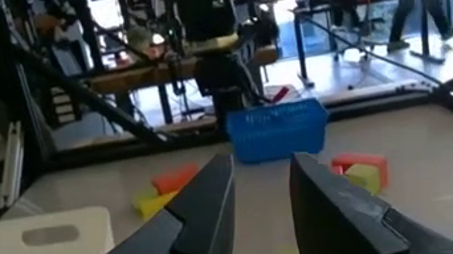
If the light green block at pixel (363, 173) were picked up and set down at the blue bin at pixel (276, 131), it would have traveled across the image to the left.
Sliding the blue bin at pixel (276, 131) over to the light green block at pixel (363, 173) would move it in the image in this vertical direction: down.
